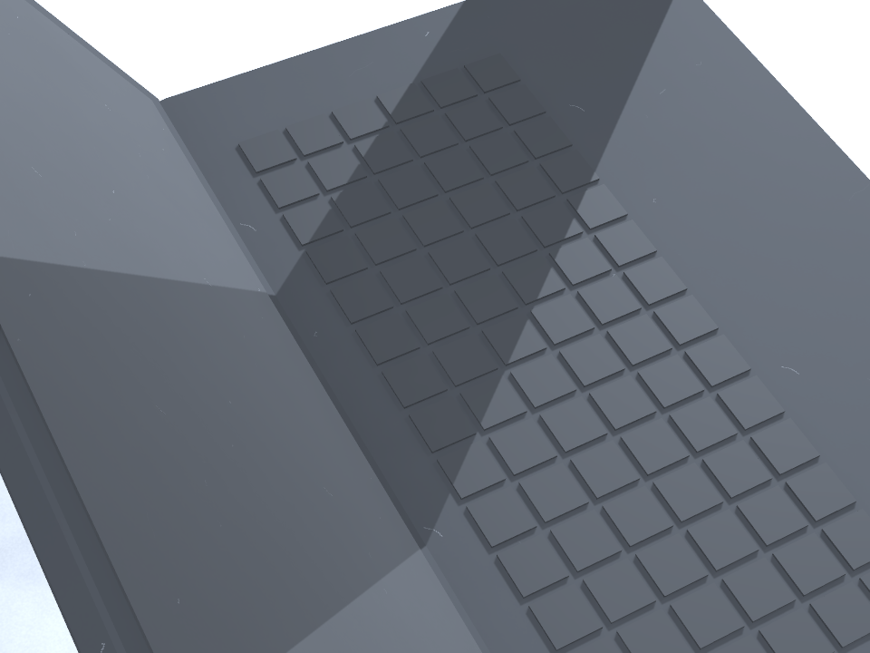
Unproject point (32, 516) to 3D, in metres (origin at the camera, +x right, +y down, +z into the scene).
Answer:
(-0.071, 0.034, 0.272)

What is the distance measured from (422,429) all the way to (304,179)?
0.375 feet

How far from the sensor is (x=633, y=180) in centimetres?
56.2

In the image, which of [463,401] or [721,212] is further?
[721,212]

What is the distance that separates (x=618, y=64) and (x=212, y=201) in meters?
0.17

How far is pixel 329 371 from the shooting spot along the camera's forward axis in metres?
0.50

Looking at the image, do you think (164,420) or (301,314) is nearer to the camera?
(164,420)

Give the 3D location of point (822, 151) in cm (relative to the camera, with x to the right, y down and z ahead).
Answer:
(14.5, -6.6, 57.7)

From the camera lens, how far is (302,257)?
0.53 meters

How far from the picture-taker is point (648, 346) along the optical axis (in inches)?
20.30

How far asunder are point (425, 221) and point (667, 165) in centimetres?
9.5

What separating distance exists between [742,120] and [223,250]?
211 millimetres

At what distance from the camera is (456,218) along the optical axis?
0.55 m

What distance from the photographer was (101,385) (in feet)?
1.07

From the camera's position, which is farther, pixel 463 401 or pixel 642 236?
pixel 642 236

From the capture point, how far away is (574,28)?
2.002 feet

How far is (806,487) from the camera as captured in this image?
48.6 centimetres
